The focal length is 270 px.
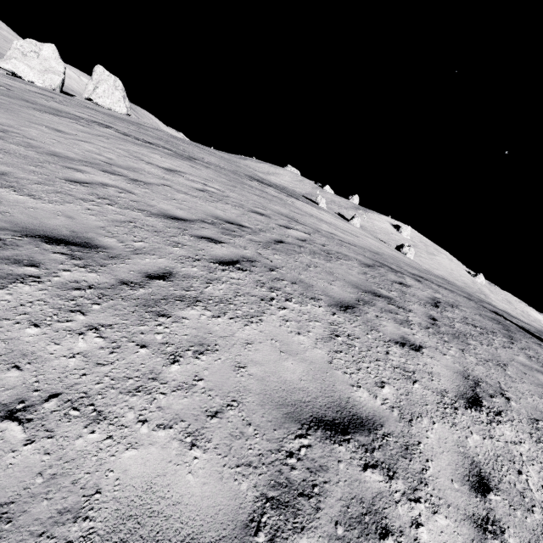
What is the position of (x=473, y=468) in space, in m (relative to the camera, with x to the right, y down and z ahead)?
(1.96, 1.92, 2.64)

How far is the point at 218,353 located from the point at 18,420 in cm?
152

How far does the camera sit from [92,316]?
271cm

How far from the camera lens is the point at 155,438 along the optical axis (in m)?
1.92

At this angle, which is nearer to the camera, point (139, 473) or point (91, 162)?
point (139, 473)

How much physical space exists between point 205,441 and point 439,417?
2.69m

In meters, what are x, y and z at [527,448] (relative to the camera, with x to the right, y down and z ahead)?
(2.99, 2.07, 3.17)

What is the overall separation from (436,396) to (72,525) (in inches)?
147

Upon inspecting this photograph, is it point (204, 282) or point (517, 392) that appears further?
point (517, 392)

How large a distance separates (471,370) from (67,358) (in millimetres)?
5495

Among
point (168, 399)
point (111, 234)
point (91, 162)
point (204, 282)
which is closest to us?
point (168, 399)

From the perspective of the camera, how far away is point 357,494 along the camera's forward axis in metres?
2.06

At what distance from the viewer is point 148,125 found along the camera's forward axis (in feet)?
116

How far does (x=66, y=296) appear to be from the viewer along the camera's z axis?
9.26ft

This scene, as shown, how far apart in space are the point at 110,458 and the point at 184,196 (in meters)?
7.40

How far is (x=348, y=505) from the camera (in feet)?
6.47

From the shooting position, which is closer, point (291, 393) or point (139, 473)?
point (139, 473)

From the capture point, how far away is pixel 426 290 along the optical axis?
8.58m

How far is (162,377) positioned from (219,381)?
0.50m

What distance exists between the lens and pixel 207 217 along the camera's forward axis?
704 centimetres

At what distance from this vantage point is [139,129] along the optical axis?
1978 centimetres

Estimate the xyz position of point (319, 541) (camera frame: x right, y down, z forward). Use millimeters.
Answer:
(305, 1717, 1726)

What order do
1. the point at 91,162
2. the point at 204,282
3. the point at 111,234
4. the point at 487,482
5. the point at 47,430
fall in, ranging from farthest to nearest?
the point at 91,162 → the point at 111,234 → the point at 204,282 → the point at 487,482 → the point at 47,430
